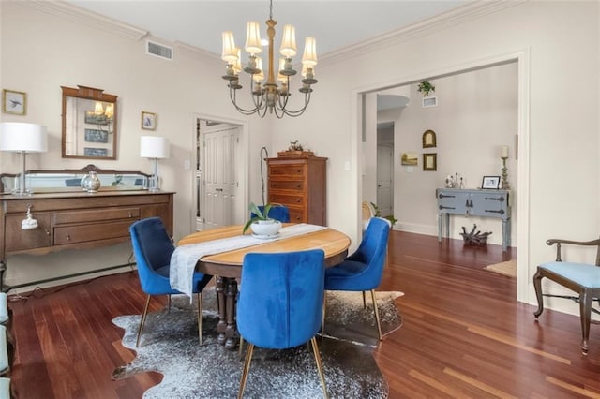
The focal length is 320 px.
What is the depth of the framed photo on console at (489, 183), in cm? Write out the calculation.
Endpoints: (481, 182), (500, 182)
Actual size ≈ 32.9 cm
Apparent size = 500 − 481 = 19 px
Depth = focal length × actual size / apparent size = 320 × 32.9 / 19 = 554.1 cm
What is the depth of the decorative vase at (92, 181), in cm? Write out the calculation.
Endpoints: (90, 171), (90, 192)
Actual size ≈ 23.6 cm
Apparent size = 192 − 171 = 21 px
Depth = focal length × actual size / apparent size = 320 × 23.6 / 21 = 359.6 cm
